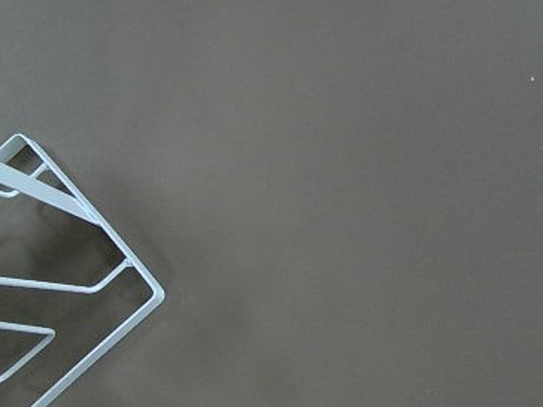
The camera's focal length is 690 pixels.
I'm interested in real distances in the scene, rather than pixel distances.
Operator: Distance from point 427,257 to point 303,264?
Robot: ~6.9 cm.
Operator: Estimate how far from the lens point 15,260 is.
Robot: ~42.0 cm.
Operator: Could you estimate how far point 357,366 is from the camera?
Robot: ~36.7 cm.
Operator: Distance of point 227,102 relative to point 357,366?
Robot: ~17.1 cm.
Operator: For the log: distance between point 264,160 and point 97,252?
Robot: ~11.0 cm.
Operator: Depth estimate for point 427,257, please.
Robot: ~37.3 cm.
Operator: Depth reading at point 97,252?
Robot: ~41.1 cm.
